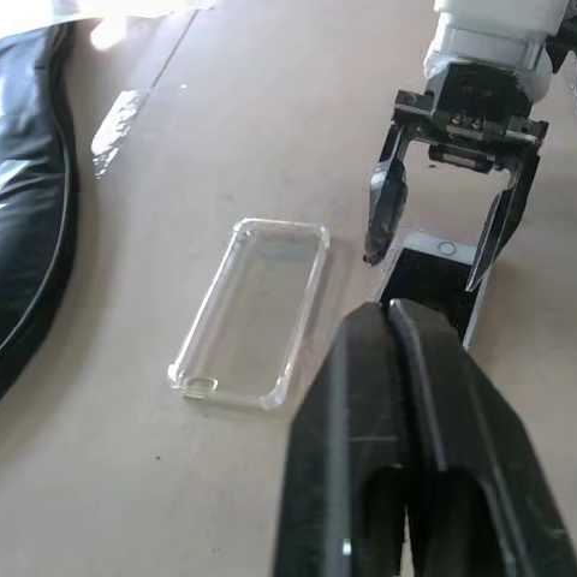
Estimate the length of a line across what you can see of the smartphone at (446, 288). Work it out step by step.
Real size ≈ 5.6 cm
Endpoints: (392, 265), (480, 302)
Size in pixels = √((480 − 392)² + (302 − 265)²) = 95 px
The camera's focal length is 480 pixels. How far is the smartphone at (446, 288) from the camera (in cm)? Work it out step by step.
Distance = focal length × real size ÷ size in pixels = 480 × 5.6 ÷ 95 = 28.3 cm
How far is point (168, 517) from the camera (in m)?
0.209
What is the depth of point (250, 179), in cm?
35.6
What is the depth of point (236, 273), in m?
0.297
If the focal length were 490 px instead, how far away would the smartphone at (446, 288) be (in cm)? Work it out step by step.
Distance = focal length × real size ÷ size in pixels = 490 × 5.6 ÷ 95 = 28.9 cm
